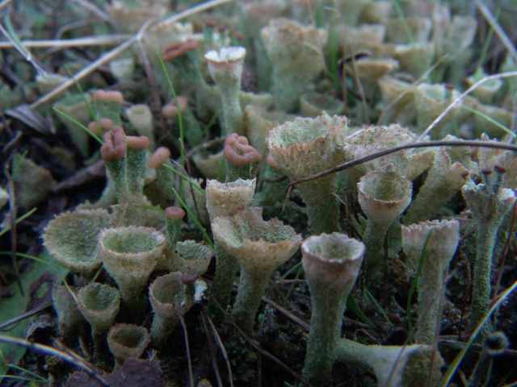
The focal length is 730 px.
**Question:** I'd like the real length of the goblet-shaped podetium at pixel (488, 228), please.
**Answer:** 1.8 cm

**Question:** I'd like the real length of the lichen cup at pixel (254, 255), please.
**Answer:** 1.3 cm

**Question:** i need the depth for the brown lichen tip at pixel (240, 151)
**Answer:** 8.3 cm

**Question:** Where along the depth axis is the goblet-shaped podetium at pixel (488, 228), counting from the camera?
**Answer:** 7.6 cm

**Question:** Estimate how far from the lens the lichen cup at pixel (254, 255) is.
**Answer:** 7.1 cm

